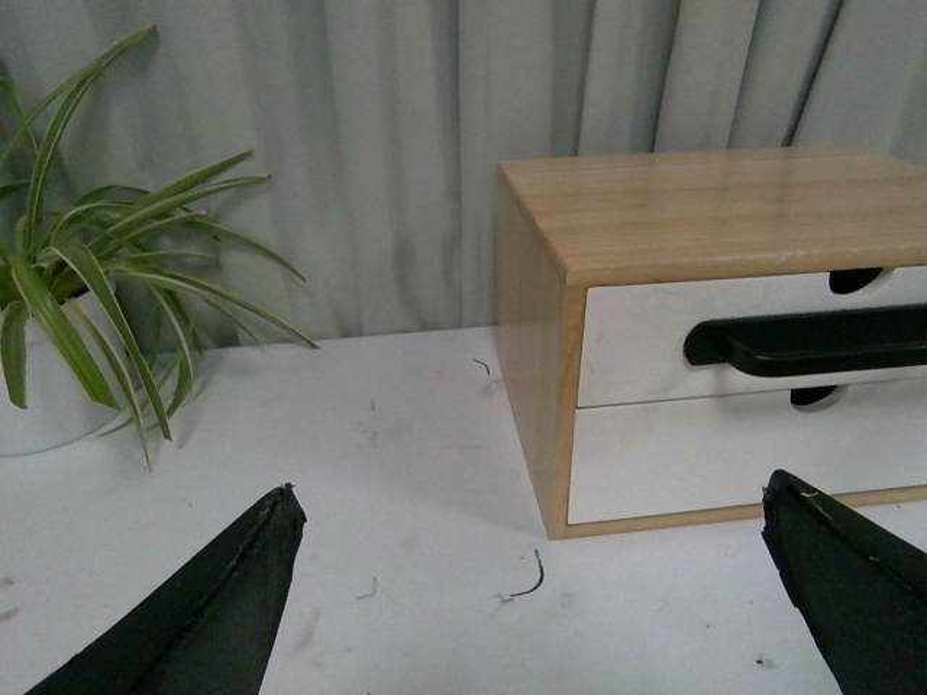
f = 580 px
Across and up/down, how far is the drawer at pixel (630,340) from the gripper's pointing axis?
8.6 centimeters to the right, then 8.6 centimeters down

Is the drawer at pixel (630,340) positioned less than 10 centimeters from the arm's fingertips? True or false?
False

